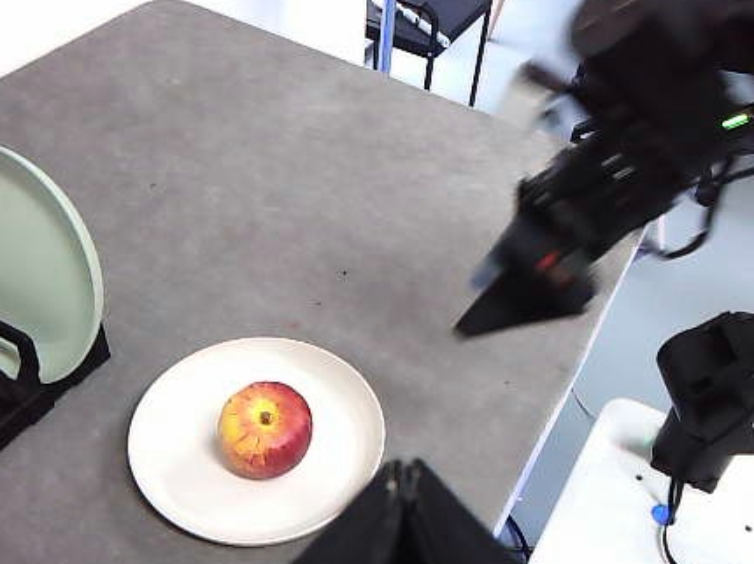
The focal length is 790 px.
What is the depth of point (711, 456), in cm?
63.5
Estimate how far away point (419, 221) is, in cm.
87.2
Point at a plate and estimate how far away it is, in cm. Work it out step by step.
Pixel: (221, 507)
Opposite edges: (128, 442), (383, 442)
Size in the image = 383 - 128 = 255 px
Actual size ≈ 20.1 cm
Distance from the camera = focal length · actual size / size in the image = 790 · 20.1 / 255 = 62.3 cm
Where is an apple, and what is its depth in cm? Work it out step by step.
Pixel: (263, 419)
Opposite edges: (264, 382), (264, 477)
Size in the image = 477 - 382 = 95 px
Actual size ≈ 7.3 cm
Distance from the camera = focal length · actual size / size in the image = 790 · 7.3 / 95 = 60.7 cm
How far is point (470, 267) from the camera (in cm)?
82.9
